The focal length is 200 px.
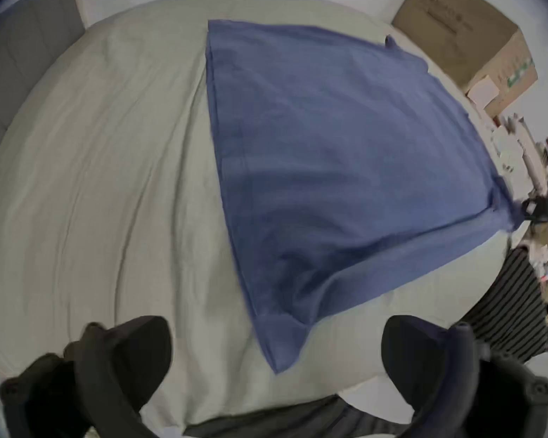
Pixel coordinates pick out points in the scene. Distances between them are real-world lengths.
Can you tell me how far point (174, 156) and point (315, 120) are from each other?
0.445ft

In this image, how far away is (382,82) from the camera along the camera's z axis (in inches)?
9.63

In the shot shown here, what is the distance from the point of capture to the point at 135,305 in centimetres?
10.9

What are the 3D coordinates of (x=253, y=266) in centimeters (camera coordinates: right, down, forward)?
(-1.4, 3.3, 13.7)

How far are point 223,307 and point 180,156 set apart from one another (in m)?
0.120

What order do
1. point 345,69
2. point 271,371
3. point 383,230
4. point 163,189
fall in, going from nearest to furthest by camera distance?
1. point 271,371
2. point 163,189
3. point 383,230
4. point 345,69

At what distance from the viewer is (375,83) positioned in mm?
237

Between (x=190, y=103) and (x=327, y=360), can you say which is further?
(x=190, y=103)

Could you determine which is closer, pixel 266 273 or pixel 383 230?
pixel 266 273

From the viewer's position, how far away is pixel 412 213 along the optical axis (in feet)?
0.570

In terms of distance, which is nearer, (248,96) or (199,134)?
(199,134)

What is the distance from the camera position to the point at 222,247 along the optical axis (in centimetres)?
13.4

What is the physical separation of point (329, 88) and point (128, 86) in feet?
0.809

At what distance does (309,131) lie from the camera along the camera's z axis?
0.175 metres

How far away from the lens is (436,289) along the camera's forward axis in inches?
6.48

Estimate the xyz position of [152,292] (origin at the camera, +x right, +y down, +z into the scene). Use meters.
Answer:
(-0.083, 0.049, 0.115)

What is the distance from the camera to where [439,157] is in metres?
0.210

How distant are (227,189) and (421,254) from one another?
7.64 inches

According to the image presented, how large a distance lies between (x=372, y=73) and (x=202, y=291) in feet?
1.252

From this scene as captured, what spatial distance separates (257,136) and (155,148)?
0.088 m

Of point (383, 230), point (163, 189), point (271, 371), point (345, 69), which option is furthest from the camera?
point (345, 69)

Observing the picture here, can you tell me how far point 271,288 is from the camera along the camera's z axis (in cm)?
13.4

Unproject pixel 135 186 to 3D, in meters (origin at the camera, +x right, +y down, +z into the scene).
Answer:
(-0.110, -0.027, 0.133)
